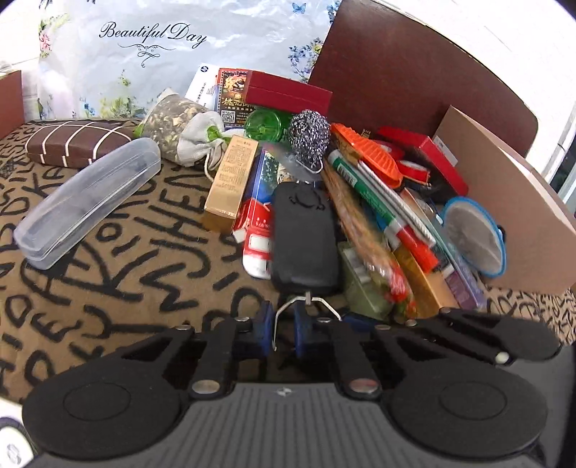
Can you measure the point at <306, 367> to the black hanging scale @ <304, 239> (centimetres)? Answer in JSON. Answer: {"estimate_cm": 8}
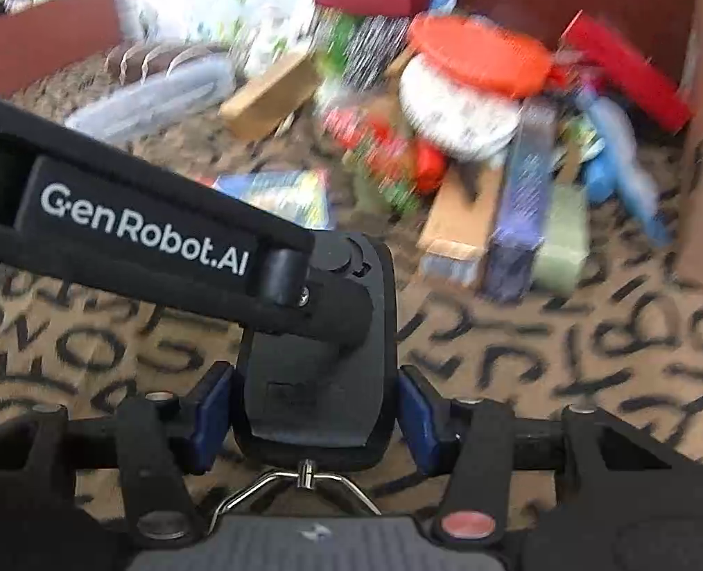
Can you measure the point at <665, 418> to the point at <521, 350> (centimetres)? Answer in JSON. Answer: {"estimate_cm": 7}
